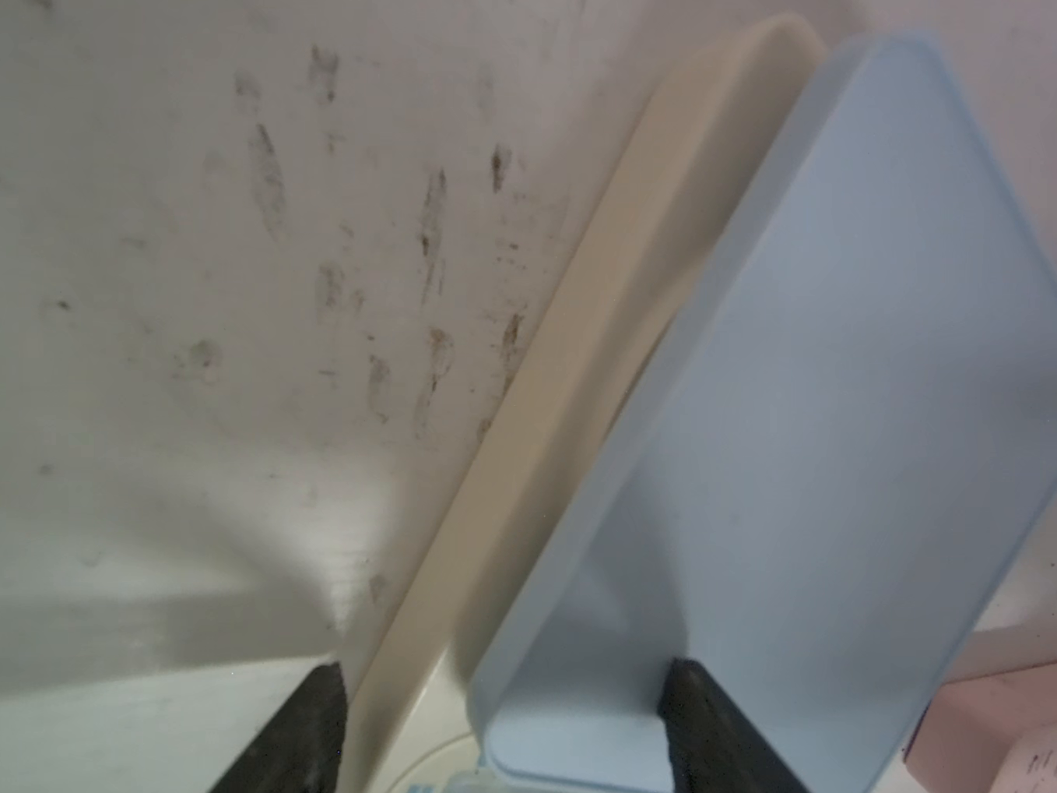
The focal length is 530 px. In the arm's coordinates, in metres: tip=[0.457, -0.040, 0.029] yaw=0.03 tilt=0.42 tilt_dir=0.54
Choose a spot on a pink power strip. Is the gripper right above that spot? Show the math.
Pink power strip: at (996, 730)
Spot straight below the gripper: (474, 618)
Gap right in the image ≈ 0.194 m
Gap up in the image ≈ -0.089 m
Image right, in the arm's axes = (cos(yaw), sin(yaw)) = (cos(0.03), sin(0.03)) = (1.000, 0.030)
Image up, in the arm's axes = (-sin(yaw), cos(yaw)) = (-0.030, 1.000)
Move = gap right × image right + gap up × image up = 0.194 × (1.000, 0.030) + (-0.089) × (-0.030, 1.000) = (0.197, -0.083) m
Goal = tip + move = (0.457, -0.040) + (0.197, -0.083) = (0.654, -0.123) m
Distance to move = √(0.197² + (-0.083)²) = 0.214 m
Lined up (within 0.02 m)? 0.214 ≥ 0.02, so no
